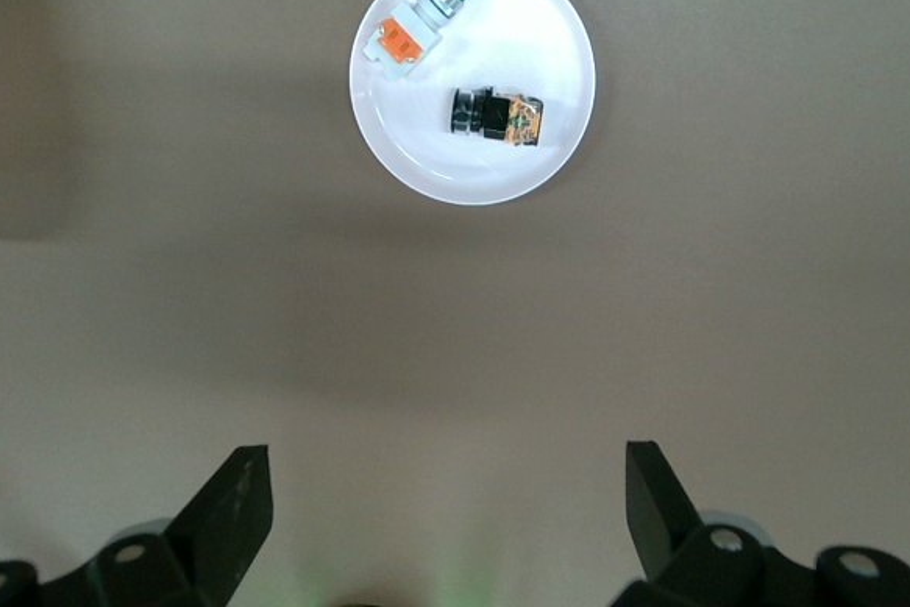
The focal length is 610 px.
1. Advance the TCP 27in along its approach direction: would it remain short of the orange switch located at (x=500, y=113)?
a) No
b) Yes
a
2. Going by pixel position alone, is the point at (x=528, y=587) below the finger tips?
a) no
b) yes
b
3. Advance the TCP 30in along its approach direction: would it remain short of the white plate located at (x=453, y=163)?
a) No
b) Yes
a
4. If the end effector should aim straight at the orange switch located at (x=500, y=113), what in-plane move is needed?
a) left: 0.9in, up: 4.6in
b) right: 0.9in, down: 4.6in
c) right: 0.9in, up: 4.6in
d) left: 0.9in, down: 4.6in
c
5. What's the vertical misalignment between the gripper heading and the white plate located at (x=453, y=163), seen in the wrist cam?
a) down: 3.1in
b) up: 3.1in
b
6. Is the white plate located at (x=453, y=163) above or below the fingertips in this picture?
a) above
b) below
a
